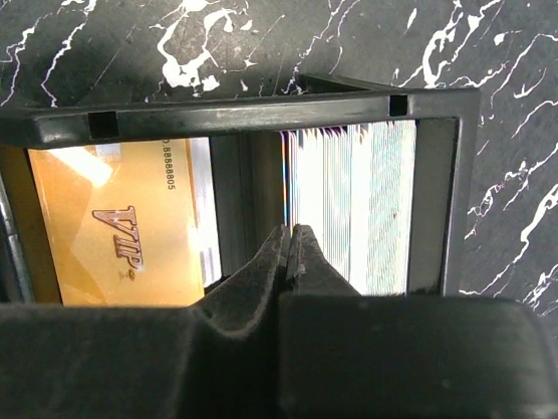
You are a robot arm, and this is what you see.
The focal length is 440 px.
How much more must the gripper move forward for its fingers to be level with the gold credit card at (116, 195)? 23mm
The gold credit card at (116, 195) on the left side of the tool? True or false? true
